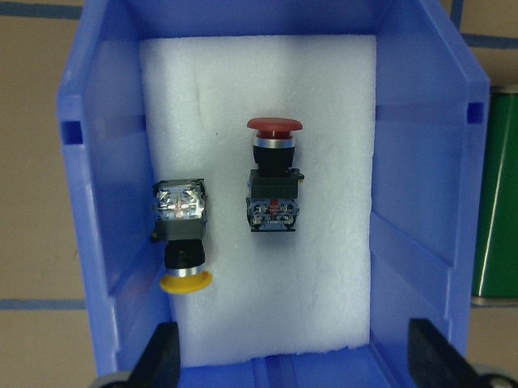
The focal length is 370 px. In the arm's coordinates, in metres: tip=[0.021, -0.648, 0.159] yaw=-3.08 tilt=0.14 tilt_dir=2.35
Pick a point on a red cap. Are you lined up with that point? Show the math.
Red cap: at (270, 127)
Where the gripper would land: (261, 234)
Gap right in the picture ≈ 0.004 m
Gap up in the picture ≈ 0.083 m
Picture right, in the arm's axes = (cos(yaw), sin(yaw)) = (cos(-3.08), sin(-3.08)) = (-0.998, -0.062)
Picture up, in the arm's axes = (-sin(yaw), cos(yaw)) = (0.062, -0.998)
Move = gap right * picture right + gap up * picture up = 0.004 * (-0.998, -0.062) + 0.083 * (0.062, -0.998) = (0.001, -0.083) m
Goal = tip + move = (0.021, -0.648) + (0.001, -0.083) = (0.022, -0.731) m
Distance to move = sqrt(0.001^2 + (-0.083)^2) = 0.083 m
Lined up (within 0.02 m)? 0.083 >= 0.02, so no
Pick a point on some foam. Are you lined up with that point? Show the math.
Foam: at (288, 293)
Where the gripper would land: (261, 234)
Gap right in the picture ≈ 0.021 m
Gap up in the picture ≈ -0.049 m
Picture right, in the arm's axes = (cos(yaw), sin(yaw)) = (cos(-3.08), sin(-3.08)) = (-0.998, -0.062)
Picture up, in the arm's axes = (-sin(yaw), cos(yaw)) = (0.062, -0.998)
Move = gap right * picture right + gap up * picture up = 0.021 * (-0.998, -0.062) + (-0.049) * (0.062, -0.998) = (-0.024, 0.048) m
Goal = tip + move = (0.021, -0.648) + (-0.024, 0.048) = (-0.003, -0.600) m
Distance to move = sqrt((-0.024)^2 + 0.048^2) = 0.054 m
Lined up (within 0.02 m)? 0.054 >= 0.02, so no
